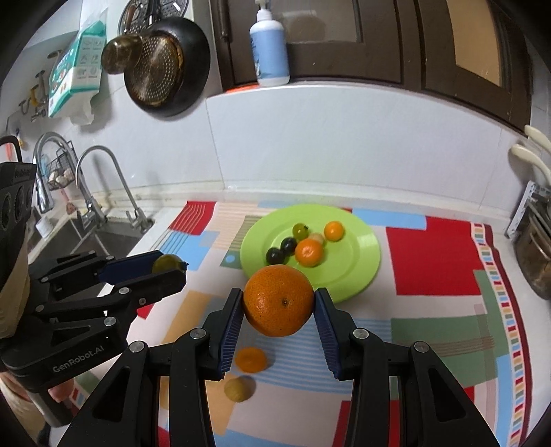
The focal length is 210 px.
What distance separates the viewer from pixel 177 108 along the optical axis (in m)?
0.32

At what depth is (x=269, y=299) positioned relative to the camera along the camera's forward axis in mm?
102

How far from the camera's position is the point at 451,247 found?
29.7 cm

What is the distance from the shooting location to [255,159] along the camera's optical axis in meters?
0.39

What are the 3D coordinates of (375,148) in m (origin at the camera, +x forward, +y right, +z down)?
(0.316, 0.168, -0.153)

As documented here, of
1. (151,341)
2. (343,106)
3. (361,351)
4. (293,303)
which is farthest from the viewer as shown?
(343,106)

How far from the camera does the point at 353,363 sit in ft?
0.21

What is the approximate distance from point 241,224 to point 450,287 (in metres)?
0.40

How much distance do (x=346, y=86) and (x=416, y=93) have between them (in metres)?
0.14

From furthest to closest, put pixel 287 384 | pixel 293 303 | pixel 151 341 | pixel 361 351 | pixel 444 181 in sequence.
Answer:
pixel 444 181 → pixel 151 341 → pixel 287 384 → pixel 293 303 → pixel 361 351

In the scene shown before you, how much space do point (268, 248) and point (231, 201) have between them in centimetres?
16.6

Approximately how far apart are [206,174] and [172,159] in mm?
98

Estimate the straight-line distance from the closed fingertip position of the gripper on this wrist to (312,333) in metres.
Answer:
0.14

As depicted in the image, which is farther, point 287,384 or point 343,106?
point 343,106

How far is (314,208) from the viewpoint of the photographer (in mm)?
394

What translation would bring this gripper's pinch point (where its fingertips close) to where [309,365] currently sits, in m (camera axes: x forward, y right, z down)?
(0.075, 0.033, 0.108)

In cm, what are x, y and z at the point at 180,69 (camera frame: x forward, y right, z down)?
(24.5, -16.5, -28.1)

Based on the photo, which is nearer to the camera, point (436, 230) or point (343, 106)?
point (343, 106)

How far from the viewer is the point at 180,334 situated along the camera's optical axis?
24.3cm

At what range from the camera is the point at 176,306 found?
0.28 m

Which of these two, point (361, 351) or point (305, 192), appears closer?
point (361, 351)

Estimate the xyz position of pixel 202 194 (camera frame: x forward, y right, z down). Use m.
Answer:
(0.456, -0.175, -0.097)

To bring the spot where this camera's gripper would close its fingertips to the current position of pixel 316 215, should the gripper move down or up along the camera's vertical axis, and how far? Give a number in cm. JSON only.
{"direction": "up", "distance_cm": 7.5}

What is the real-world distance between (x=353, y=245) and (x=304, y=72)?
0.33m

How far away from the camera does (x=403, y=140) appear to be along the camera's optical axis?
0.951 feet

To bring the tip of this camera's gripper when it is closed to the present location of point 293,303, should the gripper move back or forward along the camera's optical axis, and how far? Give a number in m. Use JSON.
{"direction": "back", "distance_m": 0.026}

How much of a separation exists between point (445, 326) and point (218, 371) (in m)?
0.29
